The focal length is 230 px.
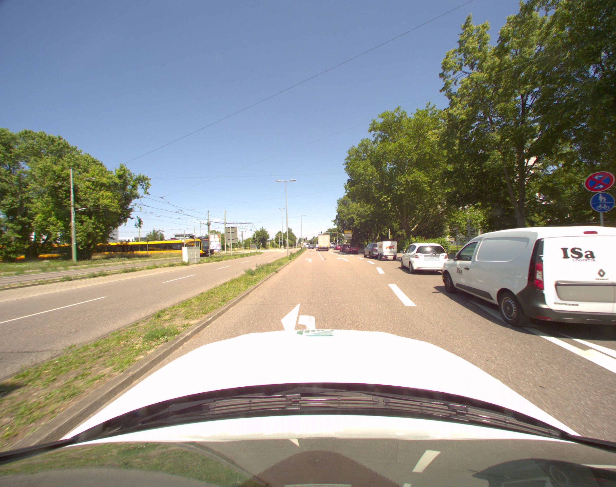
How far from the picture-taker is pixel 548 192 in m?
15.8

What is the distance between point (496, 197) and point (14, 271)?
37823 millimetres

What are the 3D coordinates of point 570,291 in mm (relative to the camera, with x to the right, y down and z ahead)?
(4017, 751, 3580)

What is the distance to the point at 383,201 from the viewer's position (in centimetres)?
3556

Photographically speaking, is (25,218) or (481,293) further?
(25,218)

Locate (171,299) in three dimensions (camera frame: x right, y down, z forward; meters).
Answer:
(-4.25, 1.71, 6.94)

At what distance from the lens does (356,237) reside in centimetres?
7303

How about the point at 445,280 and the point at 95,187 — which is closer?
the point at 445,280

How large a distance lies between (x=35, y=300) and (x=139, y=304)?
4.95 metres

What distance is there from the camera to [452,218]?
86.4 feet

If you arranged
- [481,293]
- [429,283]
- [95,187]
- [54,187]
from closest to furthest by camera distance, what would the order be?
[481,293] → [429,283] → [54,187] → [95,187]

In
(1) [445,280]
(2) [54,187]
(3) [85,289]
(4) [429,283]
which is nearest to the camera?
(1) [445,280]

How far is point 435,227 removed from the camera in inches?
1784

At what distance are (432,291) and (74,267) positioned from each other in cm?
2726

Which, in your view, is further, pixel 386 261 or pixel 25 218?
pixel 25 218

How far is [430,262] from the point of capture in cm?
1069

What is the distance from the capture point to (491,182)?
1941 cm

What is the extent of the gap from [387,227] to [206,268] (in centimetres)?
4144

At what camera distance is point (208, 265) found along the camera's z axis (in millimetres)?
21961

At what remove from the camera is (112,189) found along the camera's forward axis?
106ft

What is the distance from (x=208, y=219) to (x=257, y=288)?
188 ft

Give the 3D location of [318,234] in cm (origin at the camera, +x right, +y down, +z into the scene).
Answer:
(134, -161, 5135)

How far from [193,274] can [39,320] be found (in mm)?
9196
